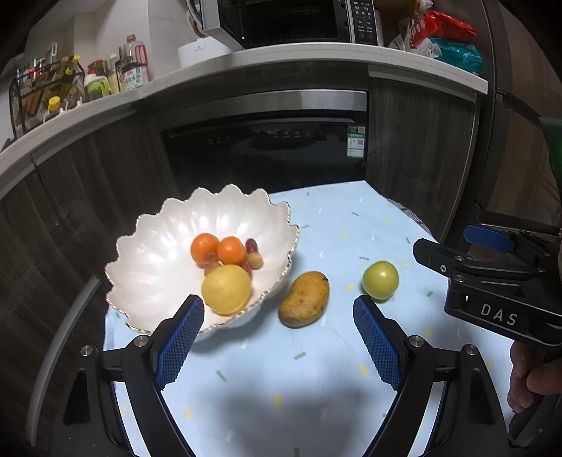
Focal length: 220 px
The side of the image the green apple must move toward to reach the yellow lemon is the left.
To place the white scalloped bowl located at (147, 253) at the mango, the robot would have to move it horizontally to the right in the image.
